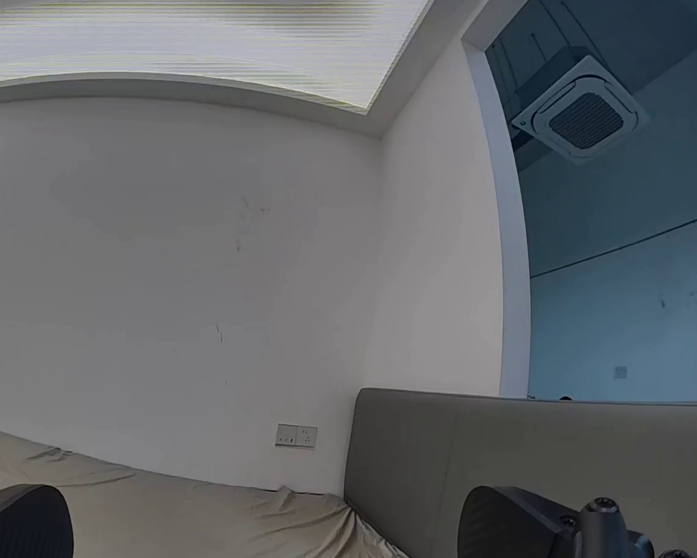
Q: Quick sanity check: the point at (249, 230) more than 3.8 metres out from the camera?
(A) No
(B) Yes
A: A
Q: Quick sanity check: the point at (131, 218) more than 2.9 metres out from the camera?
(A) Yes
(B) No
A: B
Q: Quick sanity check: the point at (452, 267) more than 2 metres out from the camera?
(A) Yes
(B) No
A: B
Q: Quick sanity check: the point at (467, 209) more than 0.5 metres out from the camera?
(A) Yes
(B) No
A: A
